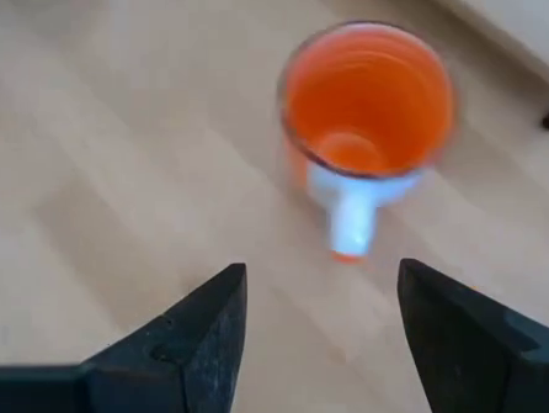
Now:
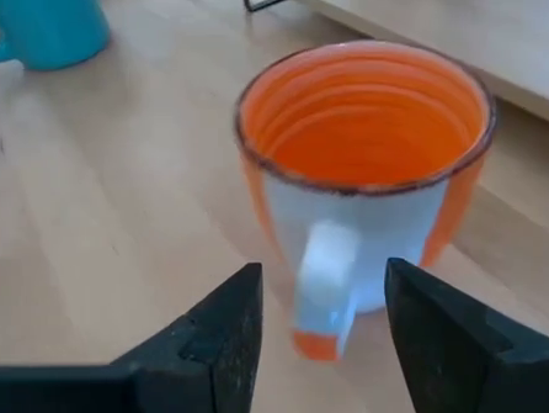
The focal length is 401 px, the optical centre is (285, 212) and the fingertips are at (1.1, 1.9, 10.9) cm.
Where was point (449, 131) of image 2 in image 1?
[427, 104]
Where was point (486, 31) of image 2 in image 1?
out of view
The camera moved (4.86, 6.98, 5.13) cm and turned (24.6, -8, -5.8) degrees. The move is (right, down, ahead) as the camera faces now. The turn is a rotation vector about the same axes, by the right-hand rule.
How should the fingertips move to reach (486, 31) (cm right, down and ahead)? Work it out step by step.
Same point in image 1: out of view, so can't triangulate
Depth ≈ 28.0 cm
Right of the camera ≈ 14.2 cm
Down from the camera ≈ -12.7 cm
From the fingertips = (right, down, depth) − fingertips = (14.2, -12.7, 28.0) − (1.1, 1.9, 10.9) = (13.1, -14.6, 17.1) cm
Between the fingers? no
